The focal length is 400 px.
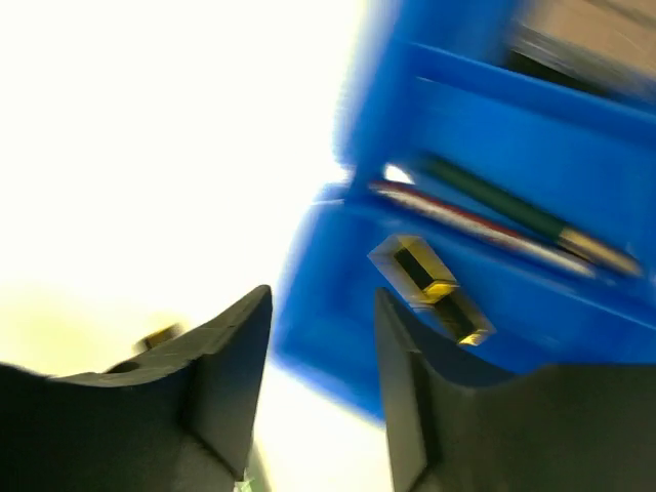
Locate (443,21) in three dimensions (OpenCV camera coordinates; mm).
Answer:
(63, -131, 235)

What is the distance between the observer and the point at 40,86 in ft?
1.07

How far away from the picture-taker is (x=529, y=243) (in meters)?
0.23

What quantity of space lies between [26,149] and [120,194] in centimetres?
10.3

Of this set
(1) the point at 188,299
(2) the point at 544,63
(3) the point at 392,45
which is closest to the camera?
(3) the point at 392,45

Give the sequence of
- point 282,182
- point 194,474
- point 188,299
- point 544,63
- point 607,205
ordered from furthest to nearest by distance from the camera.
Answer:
point 188,299, point 282,182, point 607,205, point 544,63, point 194,474

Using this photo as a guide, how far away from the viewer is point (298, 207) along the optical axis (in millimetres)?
282

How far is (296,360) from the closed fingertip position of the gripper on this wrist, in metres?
0.07

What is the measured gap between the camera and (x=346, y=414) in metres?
0.29

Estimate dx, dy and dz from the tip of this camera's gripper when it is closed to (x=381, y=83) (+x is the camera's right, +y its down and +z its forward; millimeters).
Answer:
(26, -91, 32)

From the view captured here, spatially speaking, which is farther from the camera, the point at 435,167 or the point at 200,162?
the point at 200,162

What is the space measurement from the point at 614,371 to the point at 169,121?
12.64 inches

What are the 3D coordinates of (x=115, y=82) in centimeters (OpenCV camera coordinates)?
(-17.1, -12.4, 30.7)

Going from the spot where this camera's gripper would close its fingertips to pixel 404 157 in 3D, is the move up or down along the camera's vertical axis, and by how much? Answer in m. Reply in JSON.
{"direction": "up", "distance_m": 0.073}

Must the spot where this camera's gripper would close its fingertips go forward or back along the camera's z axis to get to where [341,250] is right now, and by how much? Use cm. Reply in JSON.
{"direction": "forward", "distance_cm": 9.5}

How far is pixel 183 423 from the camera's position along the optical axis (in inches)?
2.71

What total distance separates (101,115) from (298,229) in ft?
0.61

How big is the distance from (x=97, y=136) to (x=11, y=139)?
92 mm

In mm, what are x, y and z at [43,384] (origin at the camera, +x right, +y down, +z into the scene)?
(-30, 14, 40)

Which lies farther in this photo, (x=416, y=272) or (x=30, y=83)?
(x=30, y=83)

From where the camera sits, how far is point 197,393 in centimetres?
7.5

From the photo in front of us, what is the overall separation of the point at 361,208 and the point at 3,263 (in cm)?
35.2

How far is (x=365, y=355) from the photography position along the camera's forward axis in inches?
9.14

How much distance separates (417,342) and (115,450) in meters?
0.06

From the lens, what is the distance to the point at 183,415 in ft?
0.23

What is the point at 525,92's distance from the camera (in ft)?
0.66

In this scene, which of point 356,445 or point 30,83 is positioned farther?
point 30,83
